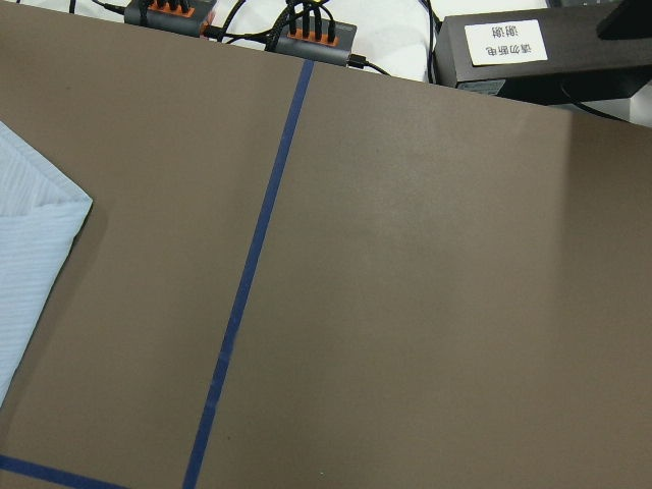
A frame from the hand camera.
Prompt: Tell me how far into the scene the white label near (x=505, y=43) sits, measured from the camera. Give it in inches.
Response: 19.6

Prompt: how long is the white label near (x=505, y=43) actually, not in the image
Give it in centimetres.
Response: 8.0

